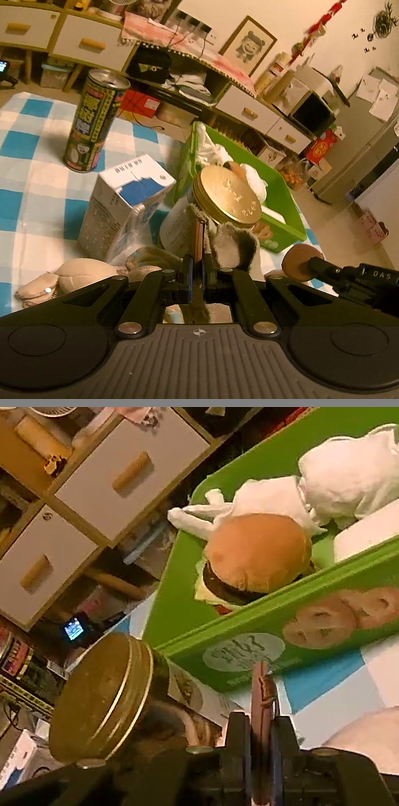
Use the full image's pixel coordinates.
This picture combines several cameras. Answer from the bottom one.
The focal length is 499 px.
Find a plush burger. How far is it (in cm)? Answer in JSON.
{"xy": [258, 549], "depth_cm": 30.9}
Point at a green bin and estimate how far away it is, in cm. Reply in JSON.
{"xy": [356, 609], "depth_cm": 26.4}
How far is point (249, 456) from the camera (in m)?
0.419
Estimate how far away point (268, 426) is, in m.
1.149
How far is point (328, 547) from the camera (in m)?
0.369
